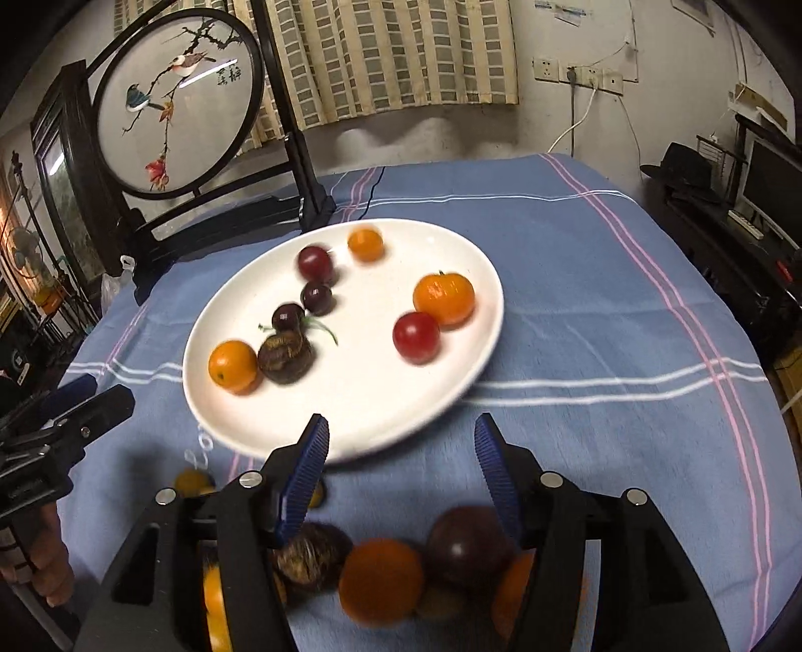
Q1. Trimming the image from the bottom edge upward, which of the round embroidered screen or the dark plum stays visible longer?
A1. the round embroidered screen

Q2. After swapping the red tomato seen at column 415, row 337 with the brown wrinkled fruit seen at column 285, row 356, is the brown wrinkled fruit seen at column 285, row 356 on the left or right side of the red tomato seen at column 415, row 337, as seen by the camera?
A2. right

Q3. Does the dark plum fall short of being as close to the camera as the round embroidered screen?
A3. no

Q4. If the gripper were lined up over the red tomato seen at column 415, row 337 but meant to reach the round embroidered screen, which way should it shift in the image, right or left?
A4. left

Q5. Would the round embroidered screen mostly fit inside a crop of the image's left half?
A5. yes

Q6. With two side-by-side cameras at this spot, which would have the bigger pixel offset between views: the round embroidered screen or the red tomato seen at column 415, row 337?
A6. the red tomato

